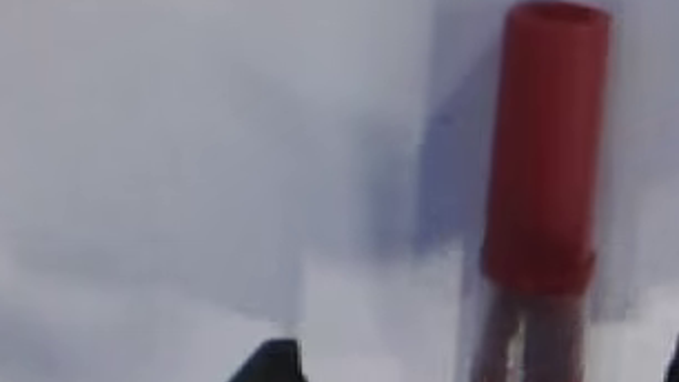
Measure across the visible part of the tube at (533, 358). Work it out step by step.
True size ≈ 1.4 cm
Edge pixels: (475, 354), (583, 362)
Size in the image = sqrt((583 - 475)^2 + (362 - 354)^2) = 108 px
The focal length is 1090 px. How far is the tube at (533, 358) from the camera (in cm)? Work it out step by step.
Depth = focal length * true size / size in the image = 1090 * 1.4 / 108 = 14.1 cm
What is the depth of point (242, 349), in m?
0.147
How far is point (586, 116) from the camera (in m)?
0.126
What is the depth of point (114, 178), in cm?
13.9
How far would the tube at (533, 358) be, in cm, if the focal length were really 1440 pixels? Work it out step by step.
Depth = focal length * true size / size in the image = 1440 * 1.4 / 108 = 18.7 cm
